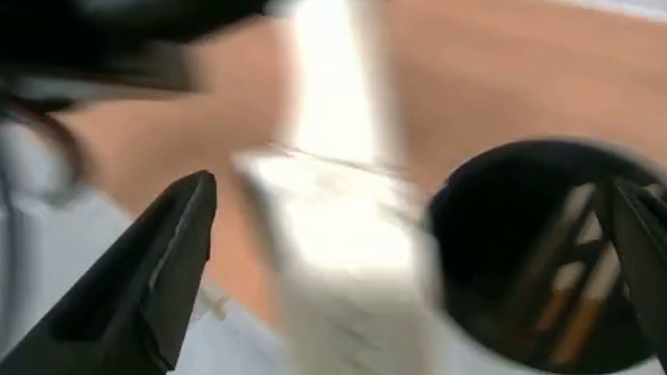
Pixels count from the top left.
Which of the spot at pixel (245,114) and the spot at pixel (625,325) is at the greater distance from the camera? spot at pixel (245,114)
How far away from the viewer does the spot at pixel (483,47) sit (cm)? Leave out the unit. 71.5
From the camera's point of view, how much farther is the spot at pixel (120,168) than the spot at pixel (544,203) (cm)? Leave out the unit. 49.8
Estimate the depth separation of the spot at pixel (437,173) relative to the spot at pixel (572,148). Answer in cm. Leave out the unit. 30.1
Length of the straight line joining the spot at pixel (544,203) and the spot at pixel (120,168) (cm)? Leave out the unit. 65.9
